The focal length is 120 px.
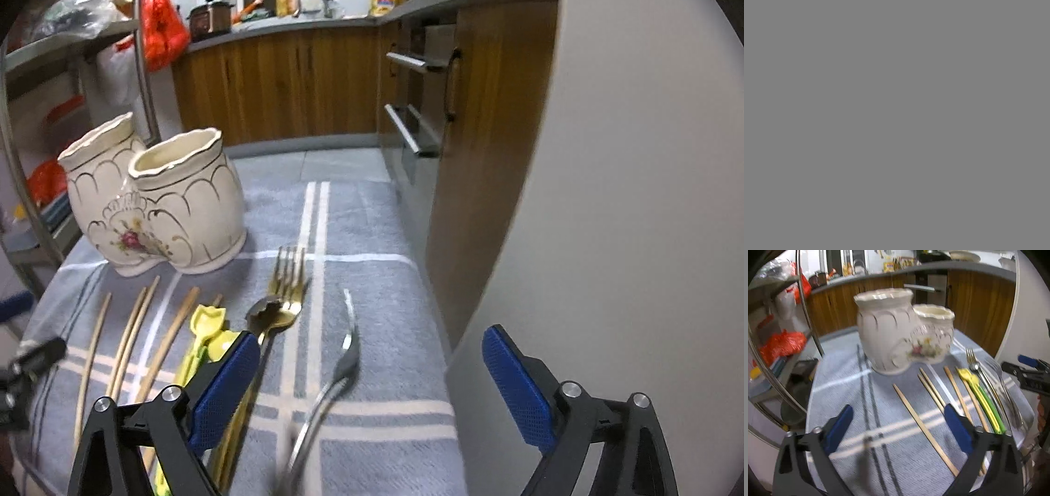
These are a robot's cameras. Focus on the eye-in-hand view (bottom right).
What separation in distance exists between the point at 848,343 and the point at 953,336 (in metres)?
1.308

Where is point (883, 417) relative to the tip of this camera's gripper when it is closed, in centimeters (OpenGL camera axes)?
(-1.9, -2.4, -2.1)

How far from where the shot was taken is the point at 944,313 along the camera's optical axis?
189 millimetres

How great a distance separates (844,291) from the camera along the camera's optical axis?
1060 mm

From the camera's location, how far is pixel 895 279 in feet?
3.481

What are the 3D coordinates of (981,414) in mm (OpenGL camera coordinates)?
(130, -62, -137)

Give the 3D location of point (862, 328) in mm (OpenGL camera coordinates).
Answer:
(-47, 61, -143)

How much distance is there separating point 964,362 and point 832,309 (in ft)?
5.175

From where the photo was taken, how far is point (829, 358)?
0.833 ft

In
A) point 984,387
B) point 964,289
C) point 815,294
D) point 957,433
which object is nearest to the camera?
point 957,433

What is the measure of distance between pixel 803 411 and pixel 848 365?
43.0 cm

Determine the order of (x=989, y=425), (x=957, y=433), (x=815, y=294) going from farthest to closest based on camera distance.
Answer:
1. (x=815, y=294)
2. (x=989, y=425)
3. (x=957, y=433)

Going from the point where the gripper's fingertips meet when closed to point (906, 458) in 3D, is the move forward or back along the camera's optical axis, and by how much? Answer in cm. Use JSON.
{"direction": "back", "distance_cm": 2.0}

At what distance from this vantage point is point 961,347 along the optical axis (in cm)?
26.2

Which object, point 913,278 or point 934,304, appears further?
point 913,278

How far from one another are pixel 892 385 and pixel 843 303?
1.504 meters

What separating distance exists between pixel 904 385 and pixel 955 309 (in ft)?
1.801

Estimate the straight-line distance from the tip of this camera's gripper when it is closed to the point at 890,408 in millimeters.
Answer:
35

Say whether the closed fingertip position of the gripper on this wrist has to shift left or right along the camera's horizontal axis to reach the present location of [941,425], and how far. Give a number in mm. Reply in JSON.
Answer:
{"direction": "right", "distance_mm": 59}

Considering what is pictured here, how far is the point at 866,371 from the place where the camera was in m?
0.216

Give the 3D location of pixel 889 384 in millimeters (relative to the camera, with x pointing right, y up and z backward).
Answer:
(-13, -17, -192)

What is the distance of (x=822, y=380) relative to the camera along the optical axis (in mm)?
202

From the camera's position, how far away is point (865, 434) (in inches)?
5.23

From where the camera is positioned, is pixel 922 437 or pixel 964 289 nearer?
pixel 922 437

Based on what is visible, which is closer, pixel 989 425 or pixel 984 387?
pixel 989 425

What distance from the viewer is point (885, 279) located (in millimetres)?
1123

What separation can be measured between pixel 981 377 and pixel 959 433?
0.568 feet
